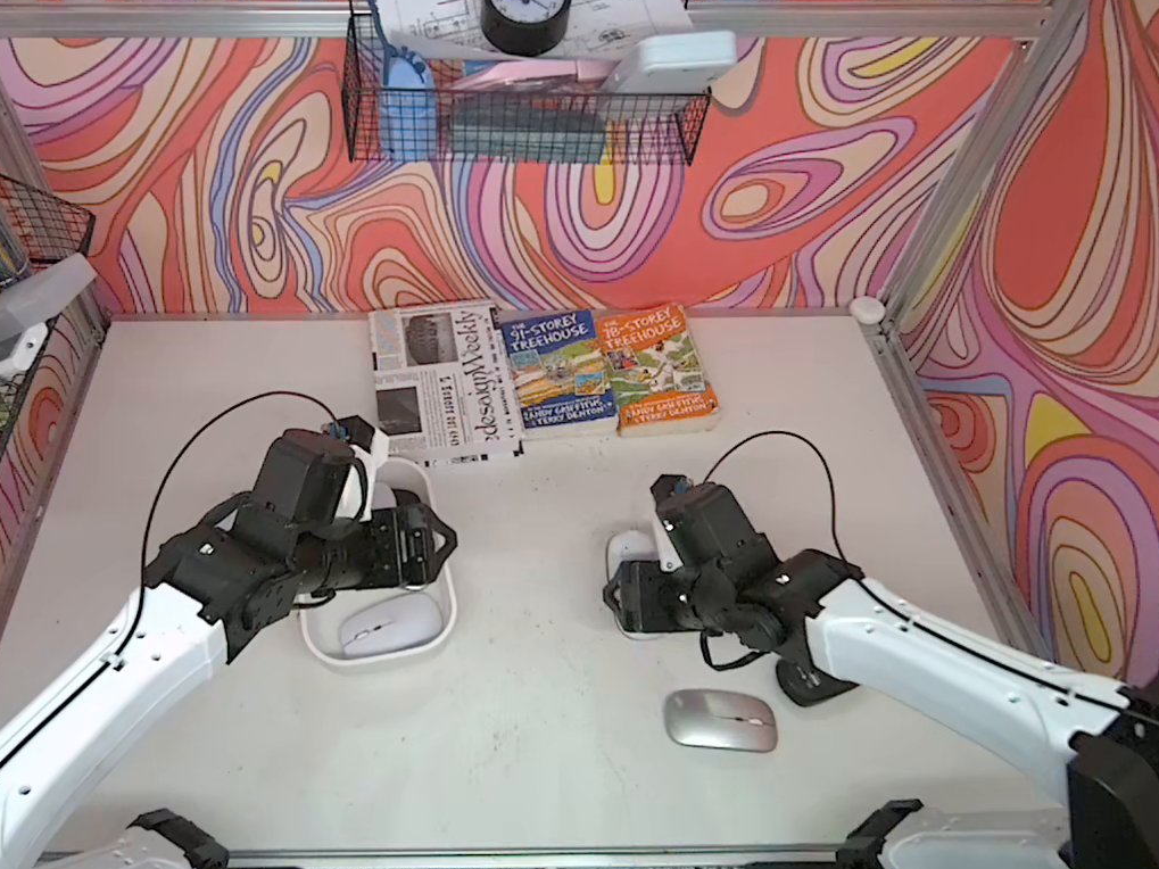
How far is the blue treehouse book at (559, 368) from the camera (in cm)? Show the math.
Endpoints: (511, 377), (607, 358)
Real size ≈ 13.4 cm
Size in the image = √((607 − 511)² + (377 − 358)²) = 98 px
Focal length ≈ 830 px
Distance from the camera = focal length × real size ÷ size in the image = 830 × 13.4 ÷ 98 = 113.5 cm
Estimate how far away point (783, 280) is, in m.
1.24
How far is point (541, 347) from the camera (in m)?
1.16
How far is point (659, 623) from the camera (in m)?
0.77
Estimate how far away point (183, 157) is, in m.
1.07
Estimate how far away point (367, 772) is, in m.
0.84
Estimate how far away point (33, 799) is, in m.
0.43
